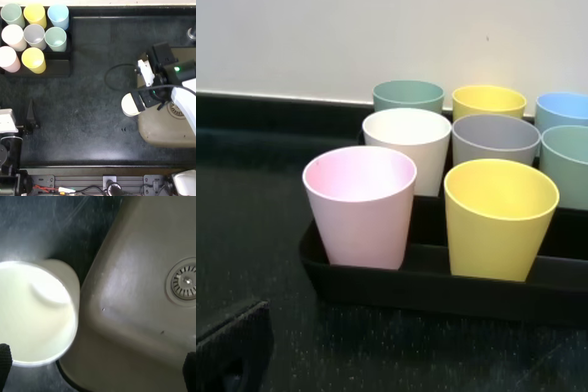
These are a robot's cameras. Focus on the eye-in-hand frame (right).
### In the real world, how wide is the pink cup seen at (359, 206)?
2.6 inches, roughly.

